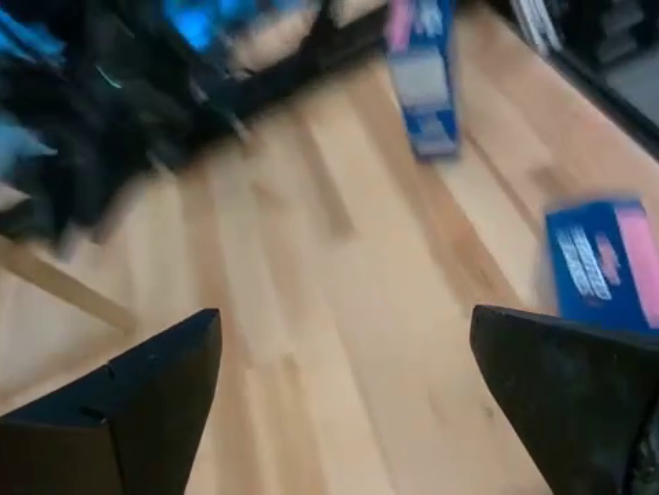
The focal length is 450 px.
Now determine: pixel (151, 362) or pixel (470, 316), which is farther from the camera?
Pixel (470, 316).
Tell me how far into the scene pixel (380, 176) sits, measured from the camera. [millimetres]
Around 445 mm.
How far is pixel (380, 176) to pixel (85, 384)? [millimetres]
Around 400 mm.
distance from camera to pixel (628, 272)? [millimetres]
Around 210 mm.
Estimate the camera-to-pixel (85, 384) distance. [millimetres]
Around 66 mm.
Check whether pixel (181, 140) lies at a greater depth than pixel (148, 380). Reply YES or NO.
YES.
